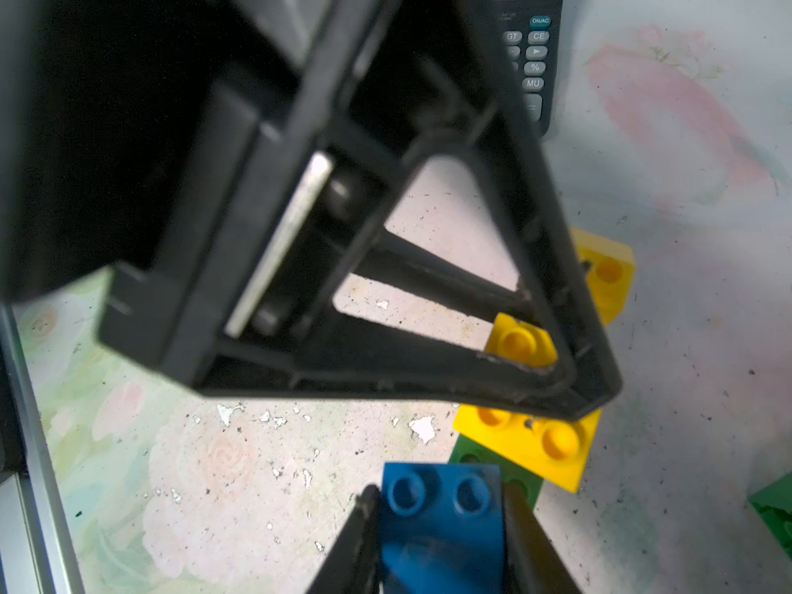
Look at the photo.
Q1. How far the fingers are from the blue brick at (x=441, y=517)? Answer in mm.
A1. about 17 mm

